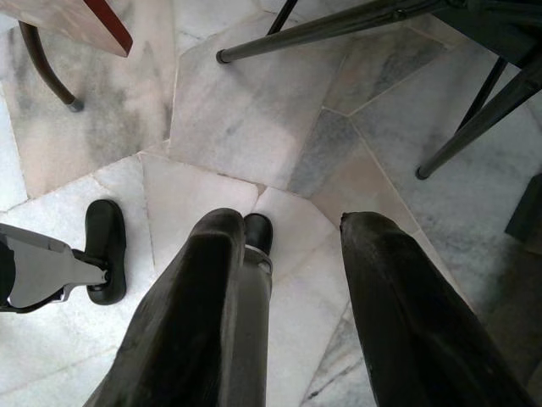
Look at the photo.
[request] What's the range from the camera to the point at <268, 114>? (in cm)
[reply] Around 64.8 cm.
[request] Find the depth of the point at <205, 43>. (in cm)
[reply] Around 64.7 cm.
[request] What's the distance to the point at <113, 139> from the camera position? (in cm)
[reply] Around 64.8 cm.
[request] For this image, determine the depth of the point at <453, 204>. (in cm)
[reply] Around 64.7 cm.
[request] What's the distance from my viewpoint to the point at <299, 258>? (in cm)
[reply] Around 64.8 cm.
[request] Is the point at <225, 93> less than 87 cm away from where the picture was taken? Write 1 for yes and 0 for no.
[reply] 1
[request] In this picture, how far from the camera is the point at <433, 99>? (in cm)
[reply] Around 64.4 cm.
